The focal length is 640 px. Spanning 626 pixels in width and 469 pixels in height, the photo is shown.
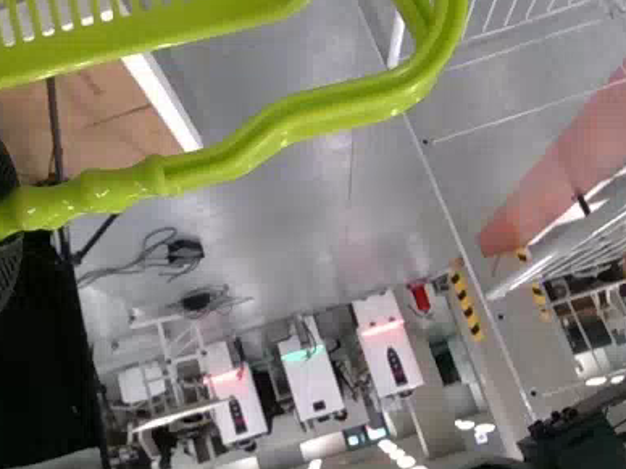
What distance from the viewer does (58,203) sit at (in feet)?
0.612

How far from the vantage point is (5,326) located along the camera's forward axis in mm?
1440

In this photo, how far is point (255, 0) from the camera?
12.82 inches

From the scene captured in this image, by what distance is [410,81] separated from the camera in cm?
19.3

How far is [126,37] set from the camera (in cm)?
33.0

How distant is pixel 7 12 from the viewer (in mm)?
337
